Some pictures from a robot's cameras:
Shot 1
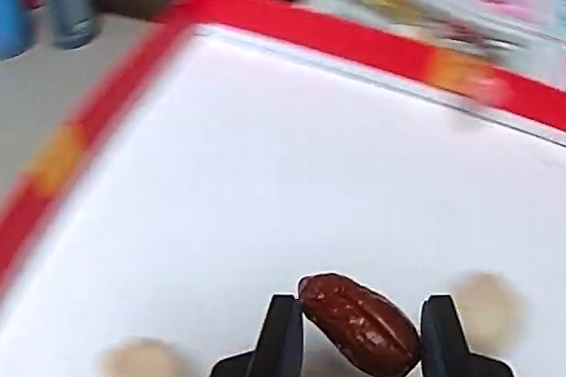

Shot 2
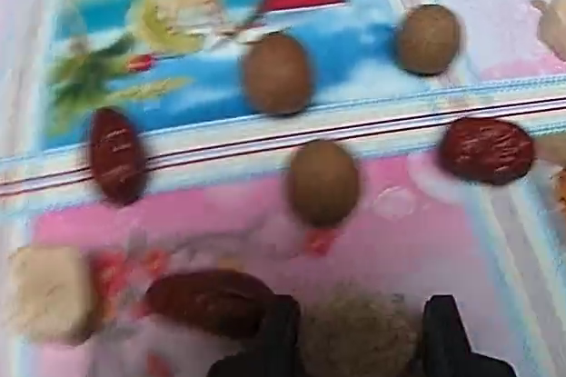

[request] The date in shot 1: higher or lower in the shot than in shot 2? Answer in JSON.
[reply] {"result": "lower"}
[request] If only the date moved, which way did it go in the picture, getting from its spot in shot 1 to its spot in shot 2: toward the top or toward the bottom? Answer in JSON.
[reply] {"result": "toward the top"}
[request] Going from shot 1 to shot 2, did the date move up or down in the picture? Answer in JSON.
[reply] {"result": "up"}
